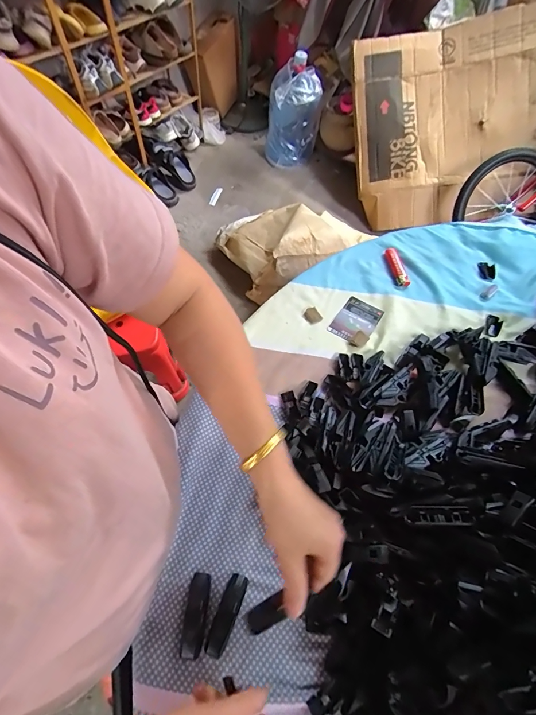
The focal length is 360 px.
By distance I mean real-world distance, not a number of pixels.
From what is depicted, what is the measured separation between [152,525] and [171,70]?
8.984ft

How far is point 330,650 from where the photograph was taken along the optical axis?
1.208 ft

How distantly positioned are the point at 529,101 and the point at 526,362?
195.4 centimetres

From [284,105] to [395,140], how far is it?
0.651m

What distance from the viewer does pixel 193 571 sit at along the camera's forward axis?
398mm

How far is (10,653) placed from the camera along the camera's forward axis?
0.630 feet

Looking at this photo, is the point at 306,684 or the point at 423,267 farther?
the point at 423,267

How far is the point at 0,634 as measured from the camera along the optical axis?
0.177 m

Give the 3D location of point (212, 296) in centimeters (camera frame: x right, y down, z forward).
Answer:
(-5.3, -5.8, 34.1)

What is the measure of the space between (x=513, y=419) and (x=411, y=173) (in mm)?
1699

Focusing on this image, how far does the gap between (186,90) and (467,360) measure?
249.5 centimetres

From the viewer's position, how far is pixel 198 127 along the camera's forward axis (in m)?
2.175

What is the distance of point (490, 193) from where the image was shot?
1.835 meters

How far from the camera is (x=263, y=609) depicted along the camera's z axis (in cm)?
33.5

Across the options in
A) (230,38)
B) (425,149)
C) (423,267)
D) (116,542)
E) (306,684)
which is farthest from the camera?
(230,38)

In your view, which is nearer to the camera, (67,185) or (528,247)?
(67,185)

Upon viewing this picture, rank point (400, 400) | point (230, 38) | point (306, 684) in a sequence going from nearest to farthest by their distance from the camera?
1. point (306, 684)
2. point (400, 400)
3. point (230, 38)

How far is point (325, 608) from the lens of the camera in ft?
1.218

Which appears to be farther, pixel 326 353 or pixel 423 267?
pixel 423 267

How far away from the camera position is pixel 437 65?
1.911 meters

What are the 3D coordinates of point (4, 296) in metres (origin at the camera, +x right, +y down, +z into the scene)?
(-0.121, -0.028, 0.164)

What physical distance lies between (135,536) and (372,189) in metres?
2.085

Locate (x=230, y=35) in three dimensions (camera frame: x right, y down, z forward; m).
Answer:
(-0.231, -1.974, 2.200)
